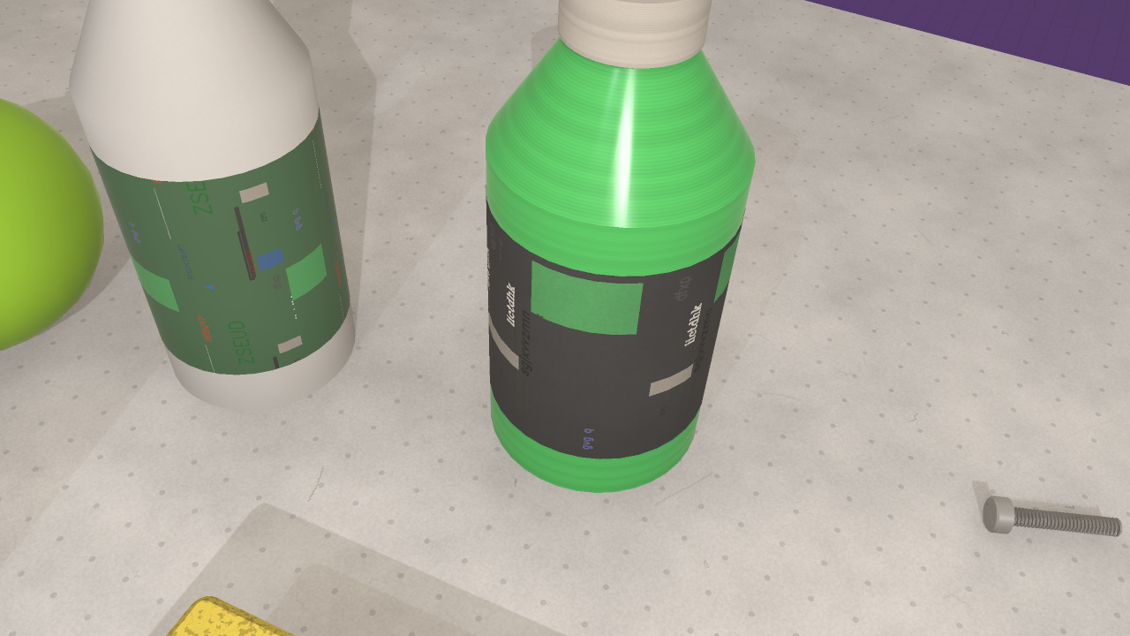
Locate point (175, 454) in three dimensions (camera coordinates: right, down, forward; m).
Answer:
(-0.106, 0.037, 0.250)

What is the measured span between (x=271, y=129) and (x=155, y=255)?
0.151 feet

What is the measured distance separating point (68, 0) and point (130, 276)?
8.35 inches

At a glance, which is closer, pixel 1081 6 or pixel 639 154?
pixel 639 154

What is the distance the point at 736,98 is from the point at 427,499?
23.6 centimetres

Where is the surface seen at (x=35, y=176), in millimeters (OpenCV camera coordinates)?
(-140, -38, 244)

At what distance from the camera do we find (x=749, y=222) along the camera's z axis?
335 millimetres

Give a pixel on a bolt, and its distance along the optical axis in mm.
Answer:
[1009,517], 237 mm

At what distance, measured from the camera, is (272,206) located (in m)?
0.221

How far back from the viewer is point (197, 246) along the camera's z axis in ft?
0.722

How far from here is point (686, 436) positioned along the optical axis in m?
0.250

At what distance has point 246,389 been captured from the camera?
0.256m

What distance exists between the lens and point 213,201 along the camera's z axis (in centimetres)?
21.2

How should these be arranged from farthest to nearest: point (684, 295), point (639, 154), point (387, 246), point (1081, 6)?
point (1081, 6)
point (387, 246)
point (684, 295)
point (639, 154)

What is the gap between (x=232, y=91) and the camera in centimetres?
20.0

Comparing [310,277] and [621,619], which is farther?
[310,277]

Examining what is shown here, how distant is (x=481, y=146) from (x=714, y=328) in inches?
6.66

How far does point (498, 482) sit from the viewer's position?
0.248 m
